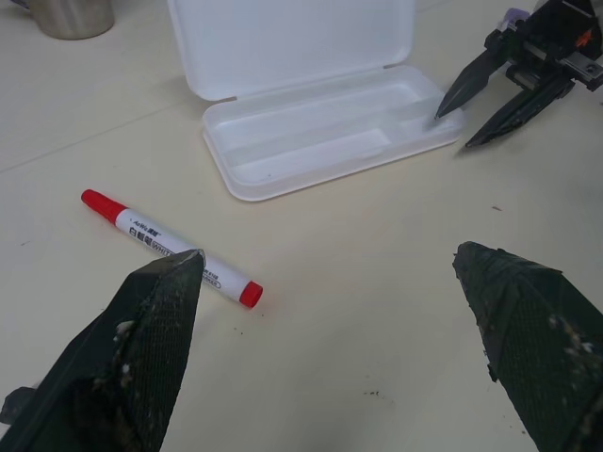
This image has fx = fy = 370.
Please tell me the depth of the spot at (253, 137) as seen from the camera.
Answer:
0.284m
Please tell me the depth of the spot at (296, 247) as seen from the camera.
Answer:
0.232m
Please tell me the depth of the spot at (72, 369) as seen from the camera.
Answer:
0.057m
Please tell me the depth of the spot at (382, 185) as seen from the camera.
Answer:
0.261m
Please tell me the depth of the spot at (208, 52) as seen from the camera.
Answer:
0.268m
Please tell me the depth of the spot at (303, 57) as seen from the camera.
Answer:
0.303m
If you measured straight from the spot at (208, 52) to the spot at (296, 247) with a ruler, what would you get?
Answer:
0.158m
